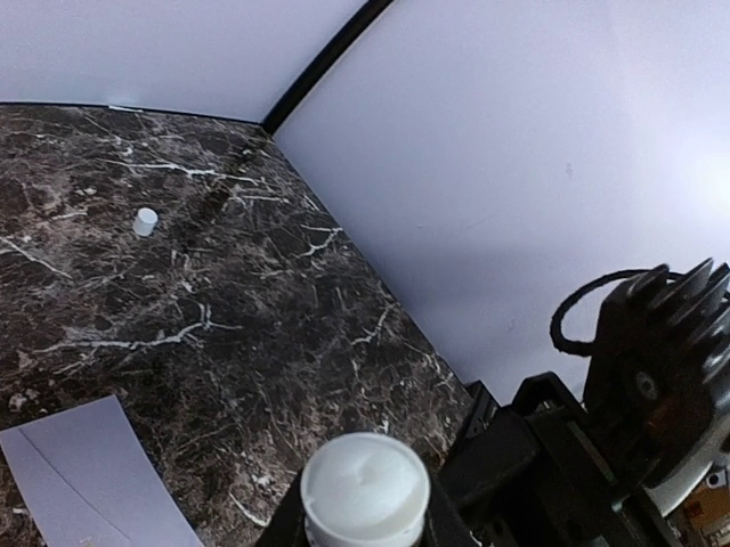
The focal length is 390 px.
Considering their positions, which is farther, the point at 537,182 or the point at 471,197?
the point at 471,197

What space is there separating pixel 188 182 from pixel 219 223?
80mm

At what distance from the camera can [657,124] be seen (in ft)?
1.649

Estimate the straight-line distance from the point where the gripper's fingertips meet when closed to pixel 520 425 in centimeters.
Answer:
6.0

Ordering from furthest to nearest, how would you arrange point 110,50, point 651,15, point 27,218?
point 651,15
point 110,50
point 27,218

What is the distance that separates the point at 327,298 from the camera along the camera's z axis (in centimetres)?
57.5

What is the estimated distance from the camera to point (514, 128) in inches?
24.78

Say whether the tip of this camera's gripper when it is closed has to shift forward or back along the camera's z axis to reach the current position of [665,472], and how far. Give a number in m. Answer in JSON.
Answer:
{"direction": "back", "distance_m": 0.032}

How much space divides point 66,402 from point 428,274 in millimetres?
650

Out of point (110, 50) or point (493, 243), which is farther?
point (493, 243)

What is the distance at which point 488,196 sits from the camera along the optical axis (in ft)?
2.227

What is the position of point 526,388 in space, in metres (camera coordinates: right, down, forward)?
(0.067, 0.044, 0.139)

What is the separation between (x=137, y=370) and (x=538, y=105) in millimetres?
711

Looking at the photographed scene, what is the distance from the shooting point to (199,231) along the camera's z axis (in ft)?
1.527

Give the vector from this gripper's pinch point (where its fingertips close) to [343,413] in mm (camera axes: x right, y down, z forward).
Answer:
(-16, 111, 356)

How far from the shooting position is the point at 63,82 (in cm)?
40.0

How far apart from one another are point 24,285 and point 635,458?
1.329 feet

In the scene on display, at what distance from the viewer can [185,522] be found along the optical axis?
24.5cm

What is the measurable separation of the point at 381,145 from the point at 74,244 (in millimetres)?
593

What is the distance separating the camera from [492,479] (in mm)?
108

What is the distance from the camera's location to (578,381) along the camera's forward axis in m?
0.655

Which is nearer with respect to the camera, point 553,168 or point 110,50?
point 110,50

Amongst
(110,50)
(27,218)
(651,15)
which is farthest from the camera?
(651,15)

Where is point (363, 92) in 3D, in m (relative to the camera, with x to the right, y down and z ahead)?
(0.016, -0.376, 0.750)

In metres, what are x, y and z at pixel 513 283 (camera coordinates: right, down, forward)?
(0.294, 0.015, 0.687)

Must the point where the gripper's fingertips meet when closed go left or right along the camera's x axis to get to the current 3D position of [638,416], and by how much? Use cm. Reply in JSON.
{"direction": "right", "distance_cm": 6.2}

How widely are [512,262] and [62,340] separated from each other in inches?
26.96
